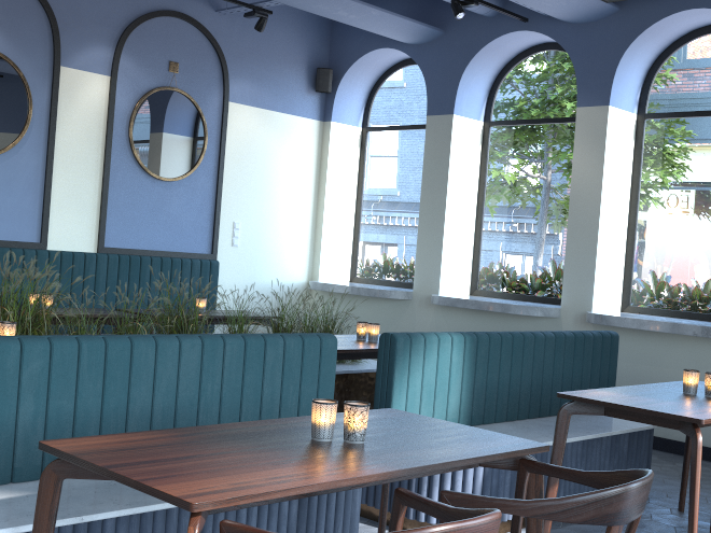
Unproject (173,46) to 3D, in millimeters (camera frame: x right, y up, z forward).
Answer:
(-1654, 2001, 8650)

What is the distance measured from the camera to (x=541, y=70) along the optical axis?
348 inches

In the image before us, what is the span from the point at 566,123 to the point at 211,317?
12.1 ft

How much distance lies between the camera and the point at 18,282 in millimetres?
5583

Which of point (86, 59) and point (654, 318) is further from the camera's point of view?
point (86, 59)

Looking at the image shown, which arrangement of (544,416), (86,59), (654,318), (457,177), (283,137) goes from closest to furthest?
(544,416), (654,318), (86,59), (457,177), (283,137)

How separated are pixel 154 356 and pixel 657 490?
370 cm

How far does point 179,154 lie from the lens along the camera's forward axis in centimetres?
876

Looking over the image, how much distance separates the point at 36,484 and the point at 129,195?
541cm

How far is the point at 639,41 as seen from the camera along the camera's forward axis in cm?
771

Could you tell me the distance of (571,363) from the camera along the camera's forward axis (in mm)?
5811

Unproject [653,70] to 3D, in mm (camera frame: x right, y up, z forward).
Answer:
(2497, 1645, 8066)

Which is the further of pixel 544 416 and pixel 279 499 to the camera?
pixel 544 416

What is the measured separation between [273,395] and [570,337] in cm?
238

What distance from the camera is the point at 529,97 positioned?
891 cm

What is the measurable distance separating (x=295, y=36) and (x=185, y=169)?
6.41 ft

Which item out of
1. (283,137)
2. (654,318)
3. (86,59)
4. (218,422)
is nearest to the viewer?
(218,422)

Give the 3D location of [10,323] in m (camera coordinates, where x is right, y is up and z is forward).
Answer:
(-1.62, -0.27, 4.44)

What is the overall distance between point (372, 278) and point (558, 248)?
2281 millimetres

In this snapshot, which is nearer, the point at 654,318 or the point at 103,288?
the point at 654,318

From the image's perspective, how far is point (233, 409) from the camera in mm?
3914

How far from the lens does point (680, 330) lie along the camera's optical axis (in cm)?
699

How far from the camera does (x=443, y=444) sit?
2.99m
